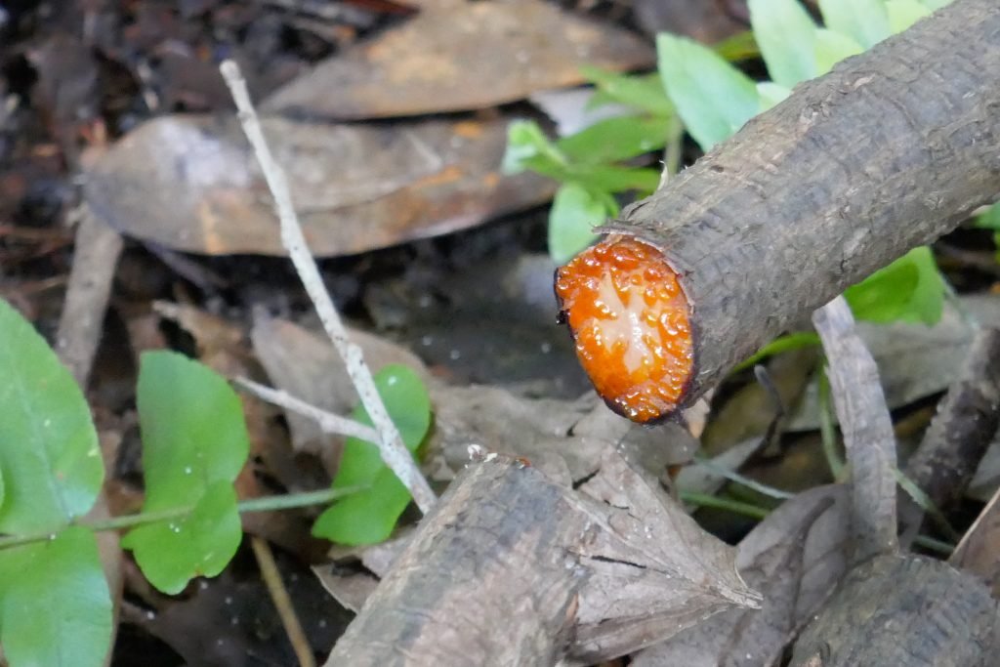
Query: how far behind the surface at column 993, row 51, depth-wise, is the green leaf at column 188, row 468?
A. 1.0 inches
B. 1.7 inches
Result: B
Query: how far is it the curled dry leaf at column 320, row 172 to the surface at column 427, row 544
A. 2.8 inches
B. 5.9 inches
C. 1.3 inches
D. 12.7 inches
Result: B
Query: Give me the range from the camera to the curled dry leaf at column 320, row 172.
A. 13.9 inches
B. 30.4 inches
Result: A
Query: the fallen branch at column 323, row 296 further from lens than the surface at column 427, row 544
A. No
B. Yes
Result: B
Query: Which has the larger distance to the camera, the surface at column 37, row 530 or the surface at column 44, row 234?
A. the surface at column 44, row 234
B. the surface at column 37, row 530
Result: A
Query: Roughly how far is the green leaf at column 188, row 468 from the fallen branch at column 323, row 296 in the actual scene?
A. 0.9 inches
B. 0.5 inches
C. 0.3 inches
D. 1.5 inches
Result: D
